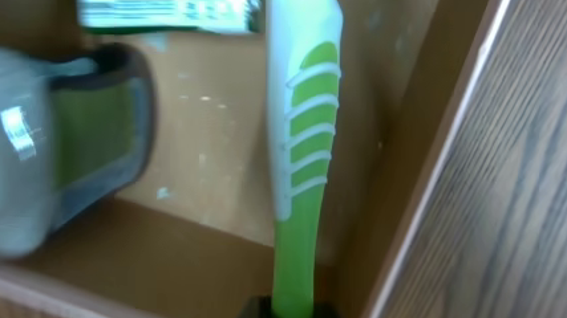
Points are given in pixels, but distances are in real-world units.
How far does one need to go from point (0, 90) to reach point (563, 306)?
303 mm

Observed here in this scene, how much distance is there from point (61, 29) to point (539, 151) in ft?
0.85

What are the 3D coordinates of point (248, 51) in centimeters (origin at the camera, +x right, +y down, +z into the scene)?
(-1.9, -5.8, 23.4)

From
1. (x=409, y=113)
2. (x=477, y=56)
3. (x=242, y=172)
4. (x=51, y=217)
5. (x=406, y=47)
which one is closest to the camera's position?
(x=477, y=56)

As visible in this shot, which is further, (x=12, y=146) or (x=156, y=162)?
(x=156, y=162)

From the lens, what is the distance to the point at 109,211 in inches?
9.81

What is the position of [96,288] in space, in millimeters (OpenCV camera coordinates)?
(-81, 56, 185)

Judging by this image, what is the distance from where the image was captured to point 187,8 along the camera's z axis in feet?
0.67

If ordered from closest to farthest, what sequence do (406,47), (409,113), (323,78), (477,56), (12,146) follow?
(323,78), (477,56), (12,146), (409,113), (406,47)

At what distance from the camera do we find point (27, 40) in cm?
19.9

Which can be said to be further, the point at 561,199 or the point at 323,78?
the point at 561,199

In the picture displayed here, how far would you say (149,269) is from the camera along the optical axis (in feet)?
0.69

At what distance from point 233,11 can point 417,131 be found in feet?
0.33

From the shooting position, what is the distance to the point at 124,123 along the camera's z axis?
0.21m

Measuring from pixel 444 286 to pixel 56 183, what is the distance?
8.52 inches

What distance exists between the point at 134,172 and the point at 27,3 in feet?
0.32

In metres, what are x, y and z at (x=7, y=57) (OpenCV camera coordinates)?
(-0.098, -0.036, 0.153)

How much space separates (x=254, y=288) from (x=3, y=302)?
211mm

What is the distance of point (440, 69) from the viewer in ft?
0.54

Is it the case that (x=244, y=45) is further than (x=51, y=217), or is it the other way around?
(x=244, y=45)

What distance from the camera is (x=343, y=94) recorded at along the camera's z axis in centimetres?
23.3

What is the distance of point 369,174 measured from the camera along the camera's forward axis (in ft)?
0.80

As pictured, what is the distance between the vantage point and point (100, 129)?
0.628ft
